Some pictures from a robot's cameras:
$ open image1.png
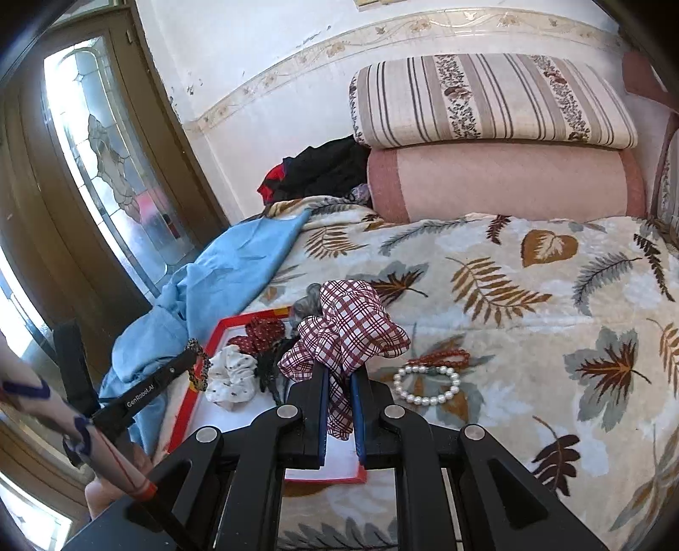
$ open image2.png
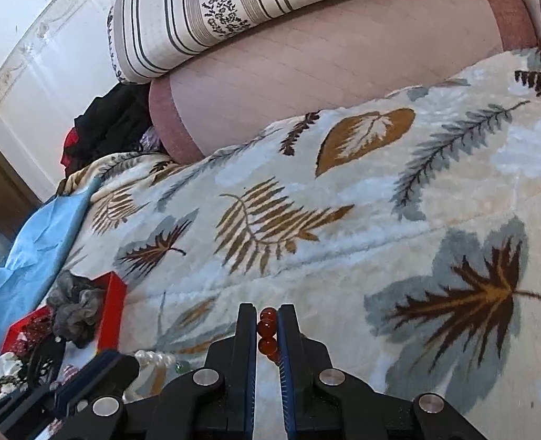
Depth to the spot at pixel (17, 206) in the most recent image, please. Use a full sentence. The distance between the lens and the spot at pixel (17, 206) in the most recent image is 1.040 meters.
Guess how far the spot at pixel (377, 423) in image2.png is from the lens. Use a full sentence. The spot at pixel (377, 423) in image2.png appears at a camera distance of 0.059 meters.
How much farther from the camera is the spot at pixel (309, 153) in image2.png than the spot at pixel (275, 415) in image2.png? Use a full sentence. Subtracting the depth of the spot at pixel (275, 415) in image2.png from that of the spot at pixel (309, 153) in image2.png gives 0.227 meters.
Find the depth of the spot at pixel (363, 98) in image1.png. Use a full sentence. Seen from the camera, the spot at pixel (363, 98) in image1.png lies at a depth of 0.512 meters.
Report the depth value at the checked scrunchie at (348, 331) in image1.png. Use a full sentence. The camera sees the checked scrunchie at (348, 331) in image1.png at a depth of 0.120 meters.
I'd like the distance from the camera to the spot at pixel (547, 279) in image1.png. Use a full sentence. The distance between the lens and the spot at pixel (547, 279) in image1.png is 0.310 meters.
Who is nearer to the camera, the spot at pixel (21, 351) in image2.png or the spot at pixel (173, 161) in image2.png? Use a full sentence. Depth-wise, of the spot at pixel (21, 351) in image2.png and the spot at pixel (173, 161) in image2.png, the nearer is the spot at pixel (21, 351) in image2.png.
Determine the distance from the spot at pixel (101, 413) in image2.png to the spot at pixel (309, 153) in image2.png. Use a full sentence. A straight line from the spot at pixel (101, 413) in image2.png to the spot at pixel (309, 153) in image2.png would be 0.399 meters long.
